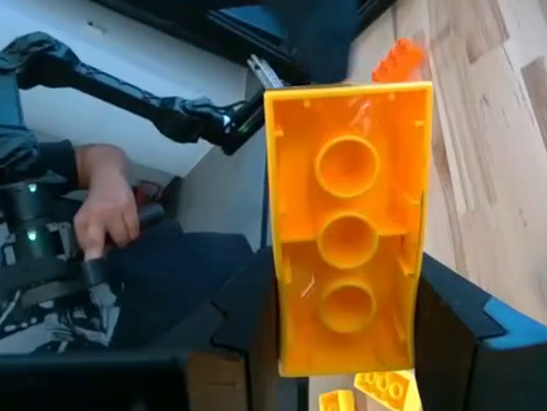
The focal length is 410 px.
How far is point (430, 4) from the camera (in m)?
0.50
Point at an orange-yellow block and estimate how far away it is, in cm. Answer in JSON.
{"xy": [348, 132], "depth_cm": 8.6}
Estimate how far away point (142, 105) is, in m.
0.76
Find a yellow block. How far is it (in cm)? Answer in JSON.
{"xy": [336, 402], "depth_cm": 41.8}
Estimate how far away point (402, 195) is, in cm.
8.9
